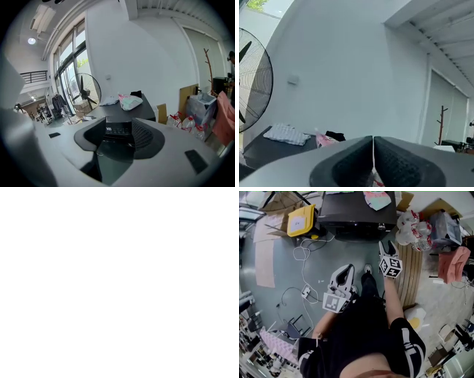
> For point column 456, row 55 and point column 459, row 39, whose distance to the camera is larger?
point column 456, row 55
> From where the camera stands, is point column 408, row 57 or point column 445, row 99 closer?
point column 408, row 57
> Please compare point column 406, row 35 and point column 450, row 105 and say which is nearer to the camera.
point column 406, row 35
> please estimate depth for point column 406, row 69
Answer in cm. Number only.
190
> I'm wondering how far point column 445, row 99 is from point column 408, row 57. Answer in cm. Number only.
211
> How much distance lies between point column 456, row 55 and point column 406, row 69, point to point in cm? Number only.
181
